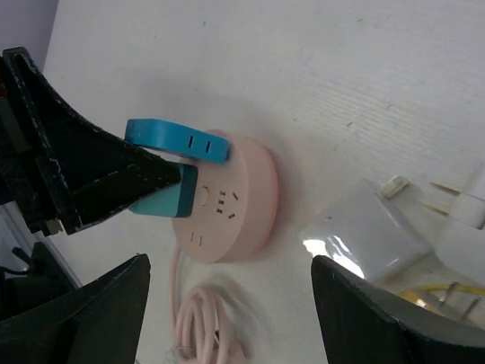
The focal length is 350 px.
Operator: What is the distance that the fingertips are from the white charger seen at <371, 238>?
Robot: About 9.6 cm.
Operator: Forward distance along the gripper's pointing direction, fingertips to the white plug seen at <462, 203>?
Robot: About 4.5 cm.
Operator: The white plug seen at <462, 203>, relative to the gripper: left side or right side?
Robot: Right.
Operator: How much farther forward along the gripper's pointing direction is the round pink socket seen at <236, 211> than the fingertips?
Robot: About 7.5 cm.
